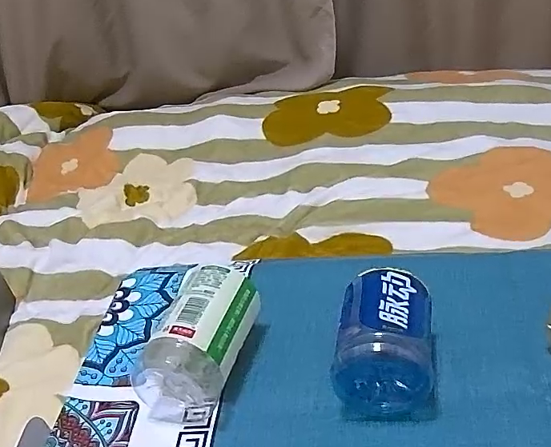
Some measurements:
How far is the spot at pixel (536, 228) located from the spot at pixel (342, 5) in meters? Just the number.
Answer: 0.87
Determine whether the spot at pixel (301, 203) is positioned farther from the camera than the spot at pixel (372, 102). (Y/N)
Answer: N.
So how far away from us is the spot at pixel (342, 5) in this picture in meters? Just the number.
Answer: 1.45
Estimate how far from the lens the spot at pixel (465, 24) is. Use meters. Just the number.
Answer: 1.44
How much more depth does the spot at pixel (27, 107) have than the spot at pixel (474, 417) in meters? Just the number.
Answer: 1.18
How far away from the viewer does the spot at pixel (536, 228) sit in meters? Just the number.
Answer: 0.83
